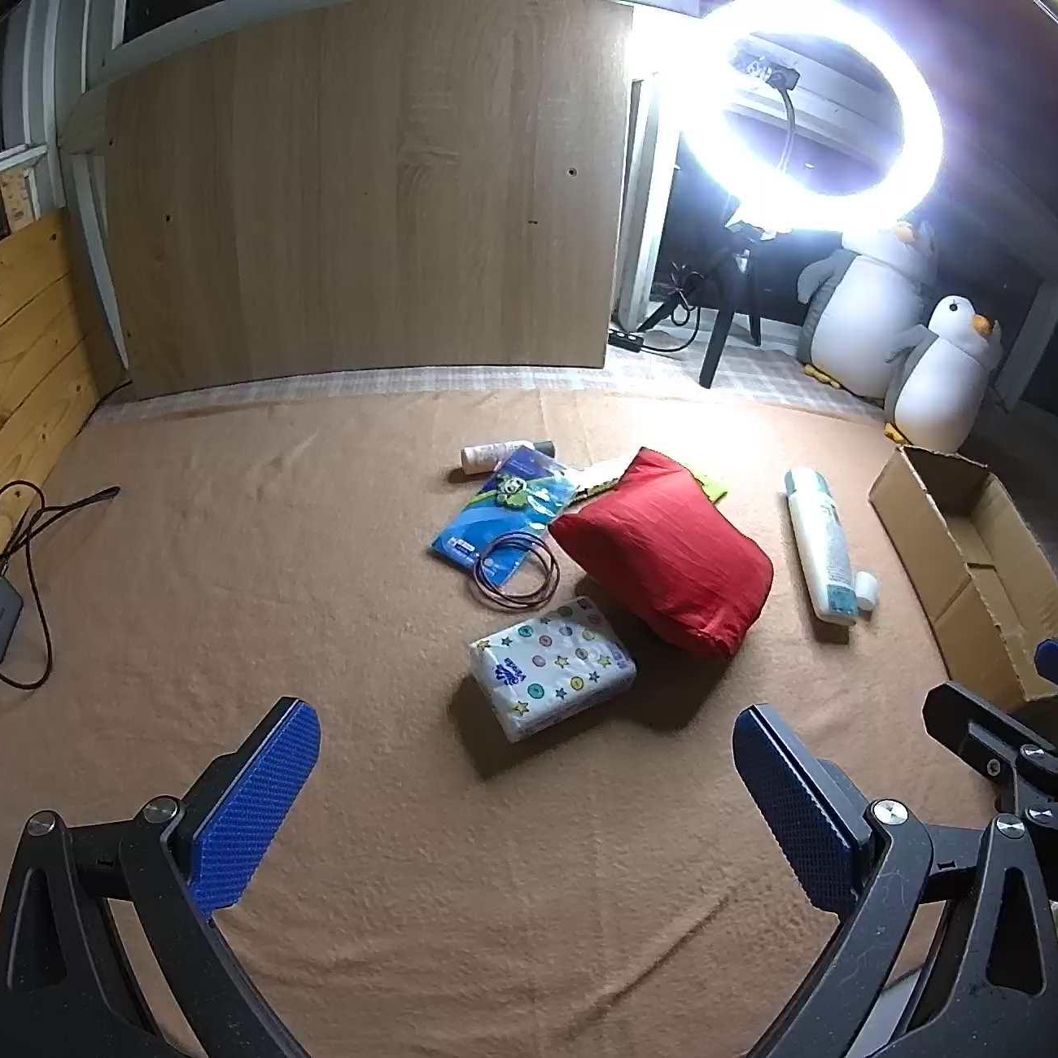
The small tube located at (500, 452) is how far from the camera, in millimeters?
Depth: 374 mm.
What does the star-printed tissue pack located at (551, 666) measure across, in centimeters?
Around 7.7 cm, I'd say.
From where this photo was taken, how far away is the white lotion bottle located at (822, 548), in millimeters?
Looks like 324 mm.
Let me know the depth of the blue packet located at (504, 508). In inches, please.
About 13.7 in from the camera.
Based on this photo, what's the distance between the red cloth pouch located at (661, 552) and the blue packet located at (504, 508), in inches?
My estimate is 5.0 in.
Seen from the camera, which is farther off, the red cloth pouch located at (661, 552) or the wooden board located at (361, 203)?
The wooden board, it's more distant.
